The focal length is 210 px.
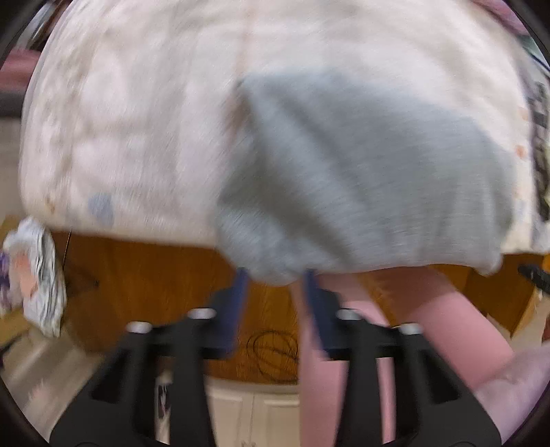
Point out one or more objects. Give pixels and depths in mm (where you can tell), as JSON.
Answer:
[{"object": "grey garment", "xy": [361, 165]}, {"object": "bed", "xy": [130, 113], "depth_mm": 189}]

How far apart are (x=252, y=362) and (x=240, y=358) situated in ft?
0.237

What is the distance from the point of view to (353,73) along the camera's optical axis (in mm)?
183

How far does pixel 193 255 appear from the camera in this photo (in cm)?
88.5

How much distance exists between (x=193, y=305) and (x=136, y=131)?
3.070ft

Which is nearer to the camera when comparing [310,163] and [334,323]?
[334,323]

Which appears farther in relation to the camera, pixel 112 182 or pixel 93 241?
pixel 93 241

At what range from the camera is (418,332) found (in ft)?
0.203

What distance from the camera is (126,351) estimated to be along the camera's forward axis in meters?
0.053

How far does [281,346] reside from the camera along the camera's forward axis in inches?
39.93

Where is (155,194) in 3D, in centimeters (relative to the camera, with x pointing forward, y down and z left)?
(22.0, -3.6, 14.2)

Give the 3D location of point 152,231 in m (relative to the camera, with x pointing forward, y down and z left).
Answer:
(0.252, 0.010, 0.166)

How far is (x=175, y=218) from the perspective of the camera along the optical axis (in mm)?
239

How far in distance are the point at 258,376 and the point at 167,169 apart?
1.312m

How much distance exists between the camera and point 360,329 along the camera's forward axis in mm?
68

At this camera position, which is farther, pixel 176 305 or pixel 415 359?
pixel 176 305

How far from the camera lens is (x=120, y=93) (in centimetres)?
18.0

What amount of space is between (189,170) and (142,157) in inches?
2.62
